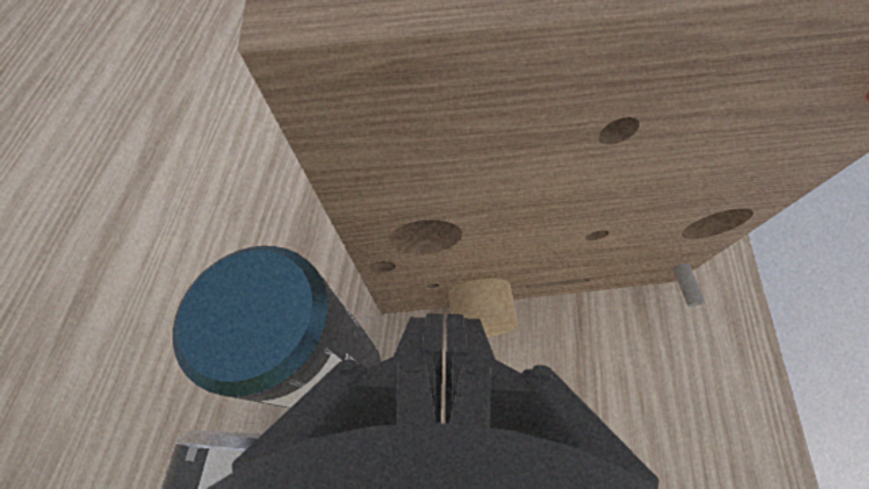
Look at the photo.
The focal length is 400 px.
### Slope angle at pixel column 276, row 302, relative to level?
0°

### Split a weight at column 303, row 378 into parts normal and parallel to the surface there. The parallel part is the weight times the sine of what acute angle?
90°

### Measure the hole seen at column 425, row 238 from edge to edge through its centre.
3.3 cm

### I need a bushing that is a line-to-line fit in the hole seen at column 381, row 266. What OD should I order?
1.4 cm

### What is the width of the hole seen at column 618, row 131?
1.2 cm

